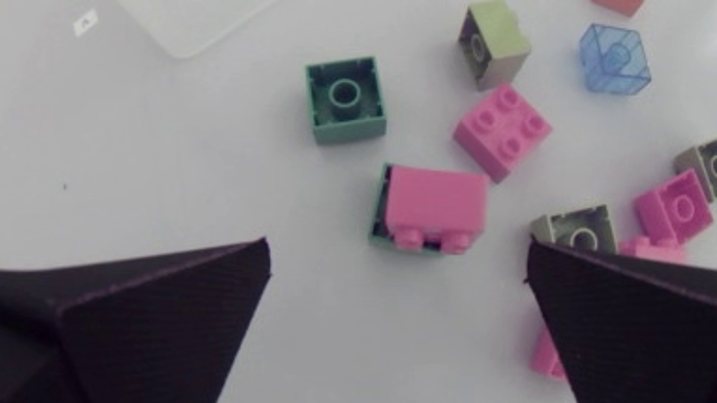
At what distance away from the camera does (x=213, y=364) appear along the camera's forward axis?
80 mm

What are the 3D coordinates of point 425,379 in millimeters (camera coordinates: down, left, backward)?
(78, -27, -171)

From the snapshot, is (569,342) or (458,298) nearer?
(569,342)

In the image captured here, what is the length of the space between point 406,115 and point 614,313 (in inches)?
5.79

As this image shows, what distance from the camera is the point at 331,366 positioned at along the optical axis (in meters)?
0.174

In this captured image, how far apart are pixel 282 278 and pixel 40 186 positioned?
0.501 feet

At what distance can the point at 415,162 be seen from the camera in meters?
0.191

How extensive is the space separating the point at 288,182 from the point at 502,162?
9.4 centimetres

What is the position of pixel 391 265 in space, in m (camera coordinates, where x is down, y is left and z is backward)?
(0.028, -0.014, -0.182)

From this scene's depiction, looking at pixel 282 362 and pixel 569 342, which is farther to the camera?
pixel 282 362

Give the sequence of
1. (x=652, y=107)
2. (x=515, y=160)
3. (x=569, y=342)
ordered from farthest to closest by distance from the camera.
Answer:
(x=652, y=107) > (x=515, y=160) > (x=569, y=342)

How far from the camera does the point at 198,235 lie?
0.612ft

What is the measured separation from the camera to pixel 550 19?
20.7 cm

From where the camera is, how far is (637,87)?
0.601 feet

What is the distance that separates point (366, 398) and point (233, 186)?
11.1cm

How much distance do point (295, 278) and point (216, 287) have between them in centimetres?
10.1

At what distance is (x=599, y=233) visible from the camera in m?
0.163

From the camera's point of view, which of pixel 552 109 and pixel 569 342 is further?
pixel 552 109

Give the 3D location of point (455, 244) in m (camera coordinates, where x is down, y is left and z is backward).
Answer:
(0.015, -0.032, -0.138)

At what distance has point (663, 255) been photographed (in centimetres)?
14.8

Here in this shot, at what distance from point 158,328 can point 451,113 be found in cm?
16.6

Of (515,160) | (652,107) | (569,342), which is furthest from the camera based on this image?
(652,107)

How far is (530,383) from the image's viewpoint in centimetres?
16.8
